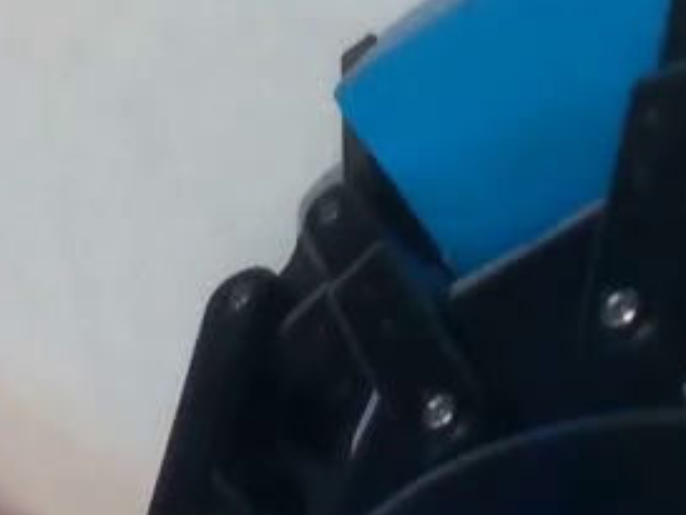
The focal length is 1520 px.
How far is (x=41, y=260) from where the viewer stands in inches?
11.74

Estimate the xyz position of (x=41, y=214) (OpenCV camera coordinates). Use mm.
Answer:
(-59, -8, 295)

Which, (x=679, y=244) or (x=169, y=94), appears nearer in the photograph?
(x=679, y=244)

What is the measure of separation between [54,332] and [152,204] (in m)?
0.035

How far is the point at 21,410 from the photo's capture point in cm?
30.9

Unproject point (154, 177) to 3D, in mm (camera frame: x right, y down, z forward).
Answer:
(-36, -15, 288)

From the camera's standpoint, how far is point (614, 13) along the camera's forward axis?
0.198 meters

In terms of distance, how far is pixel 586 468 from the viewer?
12.4cm

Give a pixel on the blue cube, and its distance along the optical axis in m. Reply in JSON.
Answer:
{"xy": [531, 54], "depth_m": 0.203}

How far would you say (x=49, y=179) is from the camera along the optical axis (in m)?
0.293

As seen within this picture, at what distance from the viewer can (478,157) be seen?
20.7cm

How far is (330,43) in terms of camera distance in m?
0.272

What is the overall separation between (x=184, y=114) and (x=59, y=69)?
26 mm

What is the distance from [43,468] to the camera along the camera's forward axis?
31.2cm

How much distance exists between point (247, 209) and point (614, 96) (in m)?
0.102

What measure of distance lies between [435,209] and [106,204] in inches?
3.95

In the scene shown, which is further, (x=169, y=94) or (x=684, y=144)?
(x=169, y=94)
